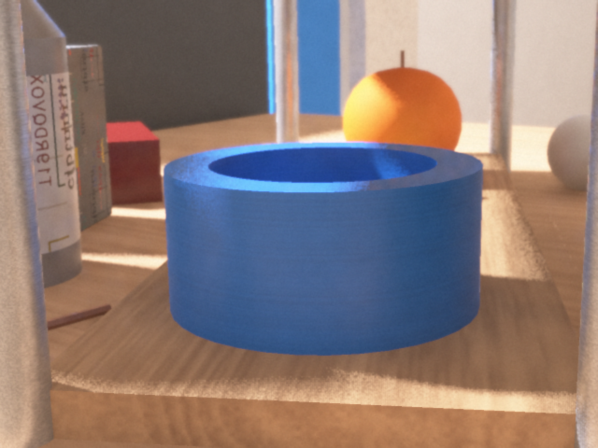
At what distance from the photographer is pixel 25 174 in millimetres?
228

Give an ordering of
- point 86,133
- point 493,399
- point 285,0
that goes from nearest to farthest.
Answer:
point 493,399, point 86,133, point 285,0

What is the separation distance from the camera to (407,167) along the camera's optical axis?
0.327 metres

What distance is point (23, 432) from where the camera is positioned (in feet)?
0.782

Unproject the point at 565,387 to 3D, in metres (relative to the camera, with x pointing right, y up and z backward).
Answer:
(0.069, -0.043, -0.238)

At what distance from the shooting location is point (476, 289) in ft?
0.964

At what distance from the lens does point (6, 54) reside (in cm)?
21.9

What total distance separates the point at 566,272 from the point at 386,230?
0.165 m

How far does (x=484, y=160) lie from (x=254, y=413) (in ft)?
1.347

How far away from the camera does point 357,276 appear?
10.21 inches

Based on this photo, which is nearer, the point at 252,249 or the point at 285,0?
the point at 252,249

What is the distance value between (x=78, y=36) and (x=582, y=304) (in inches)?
28.66

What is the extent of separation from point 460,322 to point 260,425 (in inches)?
3.11

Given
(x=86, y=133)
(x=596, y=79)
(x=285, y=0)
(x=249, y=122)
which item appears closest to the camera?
(x=596, y=79)

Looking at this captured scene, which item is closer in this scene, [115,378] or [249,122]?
[115,378]

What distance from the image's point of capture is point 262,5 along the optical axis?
1072 mm

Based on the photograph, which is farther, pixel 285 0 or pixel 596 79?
pixel 285 0

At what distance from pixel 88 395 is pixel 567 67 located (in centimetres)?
458.9

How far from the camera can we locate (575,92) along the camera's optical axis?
15.031 feet

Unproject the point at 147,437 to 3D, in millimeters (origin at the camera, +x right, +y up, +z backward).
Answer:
(-40, -56, -242)

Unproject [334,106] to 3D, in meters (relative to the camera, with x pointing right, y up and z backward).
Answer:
(0.083, 0.271, -2.115)

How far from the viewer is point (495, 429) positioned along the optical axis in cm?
22.6

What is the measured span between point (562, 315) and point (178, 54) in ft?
2.427
